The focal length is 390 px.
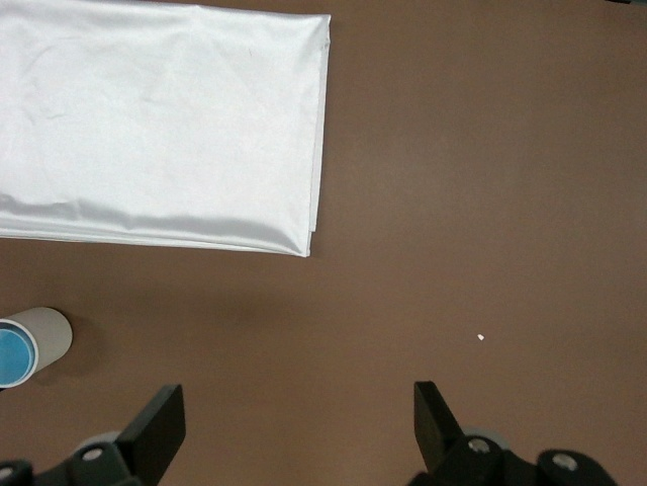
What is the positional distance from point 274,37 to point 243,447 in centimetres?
62.9

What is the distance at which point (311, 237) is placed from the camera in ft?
1.957

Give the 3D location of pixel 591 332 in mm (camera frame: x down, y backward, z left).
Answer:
(139, -614, -422)

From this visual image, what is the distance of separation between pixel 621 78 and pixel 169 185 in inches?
27.46

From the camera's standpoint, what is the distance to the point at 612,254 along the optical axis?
60.5 cm

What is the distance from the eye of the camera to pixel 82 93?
0.572 m

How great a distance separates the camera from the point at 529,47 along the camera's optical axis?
22.77 inches

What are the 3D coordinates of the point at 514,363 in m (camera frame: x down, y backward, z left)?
(0.189, -0.617, -0.299)

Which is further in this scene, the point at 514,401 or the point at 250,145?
the point at 514,401

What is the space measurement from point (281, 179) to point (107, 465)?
20.00 inches

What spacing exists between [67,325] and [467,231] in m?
0.631

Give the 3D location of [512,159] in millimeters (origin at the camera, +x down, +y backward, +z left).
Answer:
(-129, -591, -283)

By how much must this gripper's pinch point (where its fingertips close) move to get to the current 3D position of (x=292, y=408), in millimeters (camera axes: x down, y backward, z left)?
(199, -453, 42)

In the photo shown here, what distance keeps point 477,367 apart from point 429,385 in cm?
53.5

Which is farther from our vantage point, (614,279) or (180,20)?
(614,279)

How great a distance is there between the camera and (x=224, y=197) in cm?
58.4

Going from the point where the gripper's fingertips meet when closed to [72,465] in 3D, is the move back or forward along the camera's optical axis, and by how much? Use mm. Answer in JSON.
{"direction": "back", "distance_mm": 65}

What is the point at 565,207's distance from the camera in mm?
598

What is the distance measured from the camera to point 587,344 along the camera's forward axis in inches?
24.25

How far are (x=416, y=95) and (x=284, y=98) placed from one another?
0.196 metres

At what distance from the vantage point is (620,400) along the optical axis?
2.045 ft

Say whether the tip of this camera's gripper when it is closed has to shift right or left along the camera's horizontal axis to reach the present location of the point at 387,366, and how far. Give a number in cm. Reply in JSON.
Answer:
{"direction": "right", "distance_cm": 10.8}

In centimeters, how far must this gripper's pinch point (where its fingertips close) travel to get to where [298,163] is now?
45.5

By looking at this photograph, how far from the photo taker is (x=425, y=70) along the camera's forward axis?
0.579 meters

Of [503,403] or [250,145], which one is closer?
[250,145]
